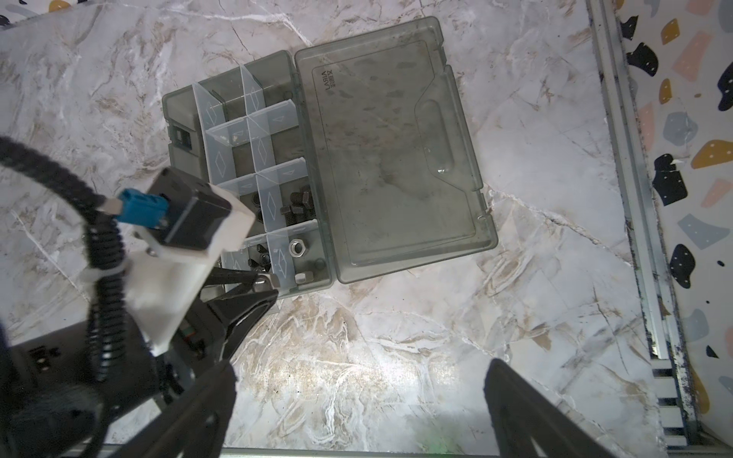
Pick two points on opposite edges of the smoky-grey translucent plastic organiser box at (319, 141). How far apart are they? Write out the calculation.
Real span ≈ 33.0 cm
Edges: (298, 51), (353, 280)
Span in the image = √((353 - 298)² + (280 - 51)²) = 236 px
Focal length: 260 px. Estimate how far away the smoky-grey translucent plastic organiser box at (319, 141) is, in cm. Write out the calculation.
Distance = focal length · real span / span in the image = 260 · 33.0 / 236 = 36.4 cm
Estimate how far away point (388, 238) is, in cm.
34.4
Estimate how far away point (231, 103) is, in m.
0.40
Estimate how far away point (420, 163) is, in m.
0.34
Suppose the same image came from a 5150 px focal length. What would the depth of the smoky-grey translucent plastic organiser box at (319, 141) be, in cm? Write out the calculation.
Distance = focal length · real span / span in the image = 5150 · 33.0 / 236 = 720.1 cm
